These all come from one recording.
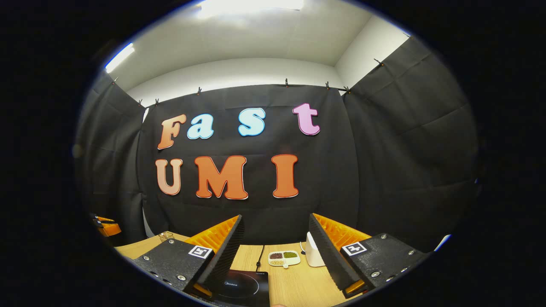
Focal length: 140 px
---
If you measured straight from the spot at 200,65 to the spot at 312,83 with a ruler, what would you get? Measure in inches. Approximately 74.8 inches.
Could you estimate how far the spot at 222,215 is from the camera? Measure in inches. I'd estimate 29.0 inches.
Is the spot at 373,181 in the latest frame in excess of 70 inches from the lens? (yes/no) No.
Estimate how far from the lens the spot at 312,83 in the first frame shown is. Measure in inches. I'd estimate 65.7 inches.
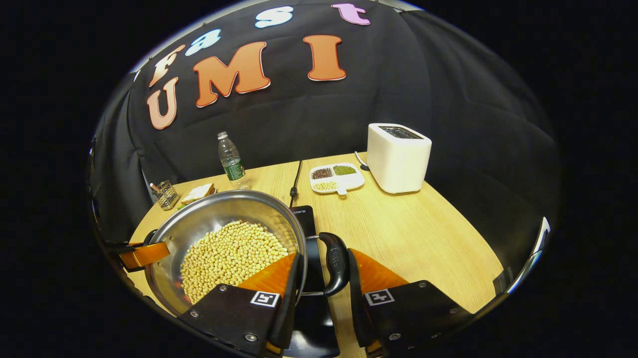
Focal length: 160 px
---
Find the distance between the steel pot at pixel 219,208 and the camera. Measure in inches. The depth is 9.2 inches.
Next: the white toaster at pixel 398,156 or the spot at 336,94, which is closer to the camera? The white toaster at pixel 398,156.
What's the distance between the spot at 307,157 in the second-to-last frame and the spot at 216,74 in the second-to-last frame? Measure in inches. Looks like 75.1 inches.
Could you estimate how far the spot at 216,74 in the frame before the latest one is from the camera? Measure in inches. That's 61.1 inches.
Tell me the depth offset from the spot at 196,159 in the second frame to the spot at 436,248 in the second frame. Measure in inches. Just about -14.2 inches.
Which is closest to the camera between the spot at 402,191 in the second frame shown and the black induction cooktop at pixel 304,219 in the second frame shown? It looks like the black induction cooktop at pixel 304,219 in the second frame shown is nearer.
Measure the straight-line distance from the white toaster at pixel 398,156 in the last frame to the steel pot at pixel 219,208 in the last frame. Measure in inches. ~14.7 inches
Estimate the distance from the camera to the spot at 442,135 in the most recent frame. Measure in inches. I'd estimate 23.9 inches.
